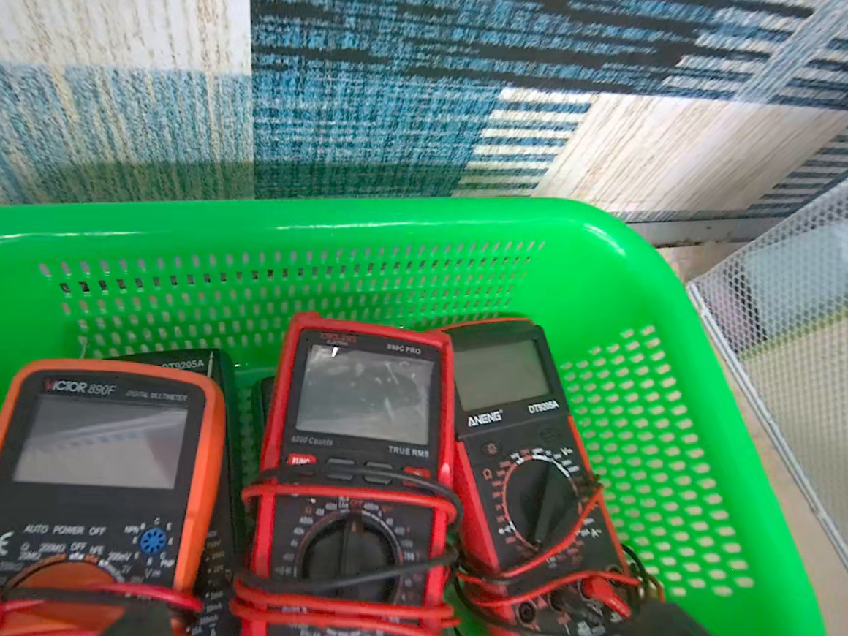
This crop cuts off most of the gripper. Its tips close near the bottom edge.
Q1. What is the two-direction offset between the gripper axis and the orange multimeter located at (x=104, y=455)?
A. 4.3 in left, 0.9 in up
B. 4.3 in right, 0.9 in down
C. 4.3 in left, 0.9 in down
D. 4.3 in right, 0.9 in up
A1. C

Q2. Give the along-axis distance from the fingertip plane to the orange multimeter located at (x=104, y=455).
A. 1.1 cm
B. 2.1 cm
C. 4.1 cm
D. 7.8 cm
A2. D

